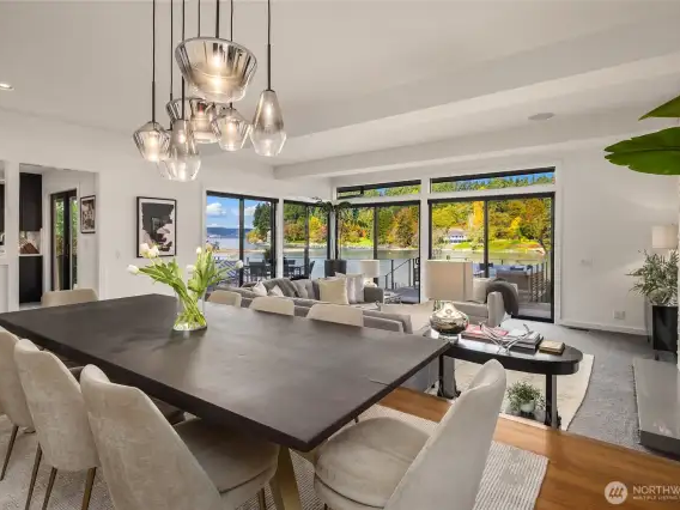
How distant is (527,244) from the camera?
673cm

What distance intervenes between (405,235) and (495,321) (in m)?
3.54

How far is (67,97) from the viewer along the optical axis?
397cm

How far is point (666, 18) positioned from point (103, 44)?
4013 mm

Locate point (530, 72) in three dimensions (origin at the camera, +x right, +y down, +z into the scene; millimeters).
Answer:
(1504, -1440, 3058)

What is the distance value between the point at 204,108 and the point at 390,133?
3.29 meters

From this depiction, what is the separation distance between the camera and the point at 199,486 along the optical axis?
1.11 metres

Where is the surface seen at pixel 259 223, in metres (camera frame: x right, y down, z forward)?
(-1.67, -0.65, 7.87)

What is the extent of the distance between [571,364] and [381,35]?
2.59m

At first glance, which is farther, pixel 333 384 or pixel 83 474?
pixel 83 474

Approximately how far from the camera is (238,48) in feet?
5.49

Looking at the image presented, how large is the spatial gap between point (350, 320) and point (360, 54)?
2.14 m

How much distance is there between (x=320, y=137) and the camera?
17.3 ft

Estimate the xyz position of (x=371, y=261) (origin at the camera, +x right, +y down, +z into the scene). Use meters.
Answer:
(0.60, 0.13, 7.28)

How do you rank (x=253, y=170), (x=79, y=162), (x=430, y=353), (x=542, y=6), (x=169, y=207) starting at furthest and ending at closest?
(x=253, y=170), (x=169, y=207), (x=79, y=162), (x=542, y=6), (x=430, y=353)

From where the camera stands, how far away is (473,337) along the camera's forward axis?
109 inches

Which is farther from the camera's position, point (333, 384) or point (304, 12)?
point (304, 12)

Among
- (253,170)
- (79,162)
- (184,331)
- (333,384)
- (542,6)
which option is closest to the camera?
(333,384)

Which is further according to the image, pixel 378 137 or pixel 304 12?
pixel 378 137

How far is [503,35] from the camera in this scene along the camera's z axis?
9.43ft

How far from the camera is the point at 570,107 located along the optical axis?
14.3ft

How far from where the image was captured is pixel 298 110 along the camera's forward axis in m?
4.43

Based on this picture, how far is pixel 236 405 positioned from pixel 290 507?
21.0 inches
